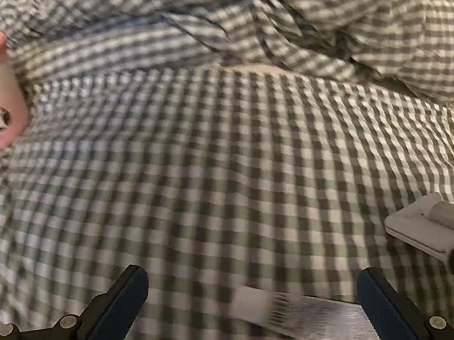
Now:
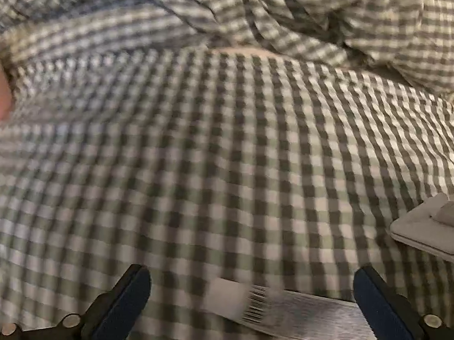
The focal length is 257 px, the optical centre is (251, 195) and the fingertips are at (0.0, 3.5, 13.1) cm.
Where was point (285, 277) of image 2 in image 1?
[304, 284]
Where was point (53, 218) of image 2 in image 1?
[80, 232]
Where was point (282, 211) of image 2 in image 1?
[300, 224]
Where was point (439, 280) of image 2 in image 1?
[446, 284]
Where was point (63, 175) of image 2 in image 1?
[88, 191]
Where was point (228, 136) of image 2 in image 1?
[247, 154]
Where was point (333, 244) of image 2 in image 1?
[347, 253]
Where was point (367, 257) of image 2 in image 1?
[378, 263]
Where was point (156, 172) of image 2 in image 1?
[180, 189]
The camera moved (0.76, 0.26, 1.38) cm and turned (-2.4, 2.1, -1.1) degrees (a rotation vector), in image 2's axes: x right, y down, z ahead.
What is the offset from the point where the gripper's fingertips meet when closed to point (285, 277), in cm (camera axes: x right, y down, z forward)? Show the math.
Match in image 1: (304, 284)
Lens distortion: small
With the camera's turn undone = (304, 284) rotated by (2.4, -2.1, 1.1) degrees = (292, 272)
Shift in x = 292 - 285 = 7 px, too small to triangulate
Depth: about 15.3 cm
Right of the camera: about 2.1 cm
Down from the camera: about 5.1 cm
Offset = (right, down, depth) - fingertips = (2.1, 5.1, 15.3) - (0.0, 3.5, 13.1) = (2.1, 1.6, 2.2) cm
Would closing now pinch that exact spot? no
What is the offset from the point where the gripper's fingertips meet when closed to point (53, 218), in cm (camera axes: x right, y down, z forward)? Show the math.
Match in image 1: (80, 232)
Lens distortion: too large to triangulate
Depth: about 14.5 cm
Right of the camera: about -14.4 cm
Down from the camera: about 1.6 cm
Offset = (right, down, depth) - fingertips = (-14.4, 1.6, 14.5) - (0.0, 3.5, 13.1) = (-14.4, -1.9, 1.4) cm
Would closing now pinch that exact spot? no
